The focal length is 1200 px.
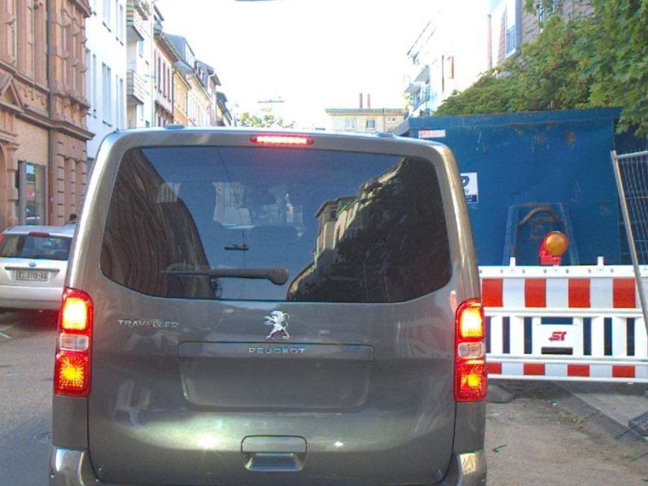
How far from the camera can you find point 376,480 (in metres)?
4.79

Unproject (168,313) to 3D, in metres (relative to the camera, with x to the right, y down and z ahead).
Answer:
(-0.61, 0.26, 4.77)

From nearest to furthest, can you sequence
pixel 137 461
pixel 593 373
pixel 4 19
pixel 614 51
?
1. pixel 137 461
2. pixel 593 373
3. pixel 614 51
4. pixel 4 19

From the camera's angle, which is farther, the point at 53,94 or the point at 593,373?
the point at 53,94

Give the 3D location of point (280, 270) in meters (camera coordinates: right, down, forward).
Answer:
(-0.17, 0.10, 4.68)

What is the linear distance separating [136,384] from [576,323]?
8.33m

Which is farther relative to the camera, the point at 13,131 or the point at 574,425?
the point at 13,131

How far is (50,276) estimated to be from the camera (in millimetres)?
17991

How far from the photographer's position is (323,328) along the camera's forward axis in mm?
4808

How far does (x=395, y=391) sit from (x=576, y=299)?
243 inches

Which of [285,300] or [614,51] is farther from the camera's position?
[614,51]

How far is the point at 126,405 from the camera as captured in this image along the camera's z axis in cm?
476

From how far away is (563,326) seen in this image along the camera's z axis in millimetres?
12410

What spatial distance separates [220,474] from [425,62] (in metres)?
75.5

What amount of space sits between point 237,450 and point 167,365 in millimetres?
419

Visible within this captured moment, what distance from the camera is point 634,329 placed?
12.6 metres

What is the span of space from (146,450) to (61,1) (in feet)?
103

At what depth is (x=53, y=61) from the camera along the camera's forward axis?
111 ft

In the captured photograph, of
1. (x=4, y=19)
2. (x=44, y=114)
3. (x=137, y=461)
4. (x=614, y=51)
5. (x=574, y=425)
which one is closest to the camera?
(x=137, y=461)

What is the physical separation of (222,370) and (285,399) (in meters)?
0.27

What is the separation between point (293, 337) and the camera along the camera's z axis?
4.75 m

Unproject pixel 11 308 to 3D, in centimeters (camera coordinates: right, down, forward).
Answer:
(-475, 94, 1853)

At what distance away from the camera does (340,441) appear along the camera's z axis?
4.84 m
